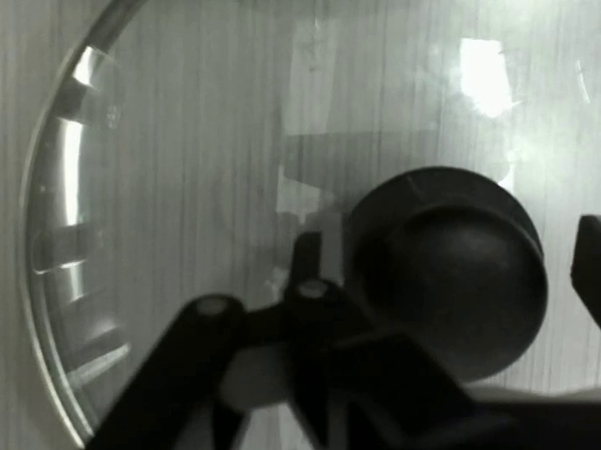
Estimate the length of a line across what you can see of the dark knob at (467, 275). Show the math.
Real span ≈ 5.8 cm
Opposite edges: (361, 203), (541, 325)
Apparent span = sqrt((541 - 361)^2 + (325 - 203)^2) = 217 px
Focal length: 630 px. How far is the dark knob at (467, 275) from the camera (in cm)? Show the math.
Distance from the camera = focal length * real span / apparent span = 630 * 5.8 / 217 = 16.8 cm
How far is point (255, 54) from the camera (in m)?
0.204
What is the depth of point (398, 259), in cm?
15.9
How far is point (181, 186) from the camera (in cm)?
20.7
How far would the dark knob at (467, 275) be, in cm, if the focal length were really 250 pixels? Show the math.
Distance from the camera = focal length * real span / apparent span = 250 * 5.8 / 217 = 6.7 cm
